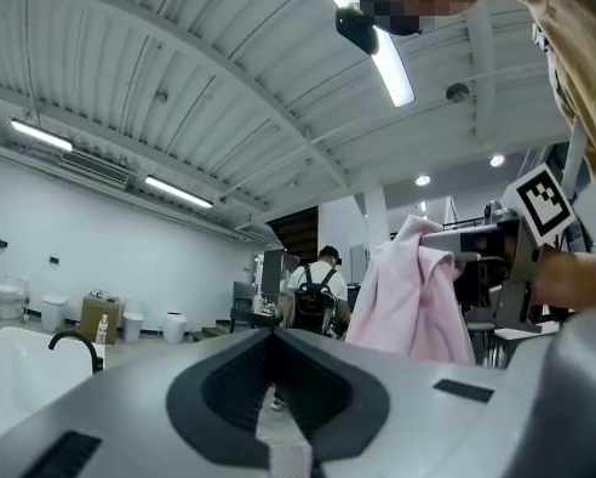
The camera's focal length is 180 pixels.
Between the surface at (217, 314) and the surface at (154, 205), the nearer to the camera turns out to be the surface at (154, 205).
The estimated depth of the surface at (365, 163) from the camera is 2.41 meters.
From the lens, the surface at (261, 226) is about 4.35 meters away.
